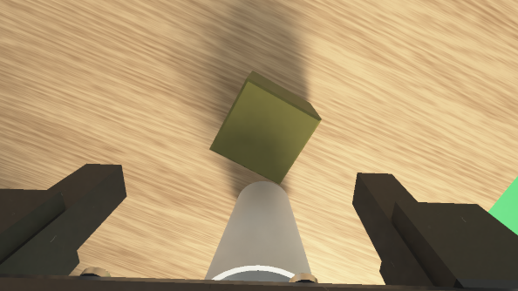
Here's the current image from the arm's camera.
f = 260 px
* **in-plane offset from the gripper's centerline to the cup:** 0.7cm right and 5.0cm down
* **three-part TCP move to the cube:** 1.0cm right, 0.6cm up and 5.3cm forward
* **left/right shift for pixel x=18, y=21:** 16.8cm left
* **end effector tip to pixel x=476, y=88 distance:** 20.1cm
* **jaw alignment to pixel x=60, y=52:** 14.4cm left and 4.8cm up
